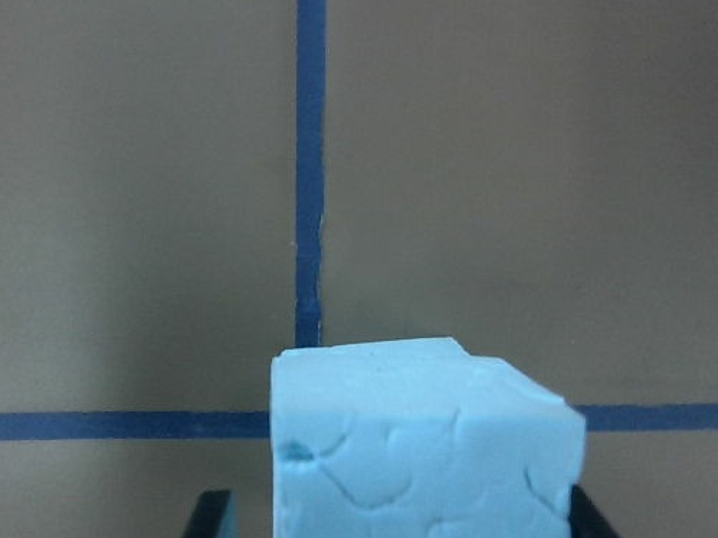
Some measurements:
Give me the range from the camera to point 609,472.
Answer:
Approximately 246 mm.
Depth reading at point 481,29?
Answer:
Approximately 233 mm.
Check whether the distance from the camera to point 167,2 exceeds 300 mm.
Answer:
No.
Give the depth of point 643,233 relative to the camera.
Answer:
Approximately 241 mm.
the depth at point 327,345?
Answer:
Approximately 237 mm.
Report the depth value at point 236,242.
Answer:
Approximately 232 mm.
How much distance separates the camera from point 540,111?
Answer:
Approximately 236 mm.
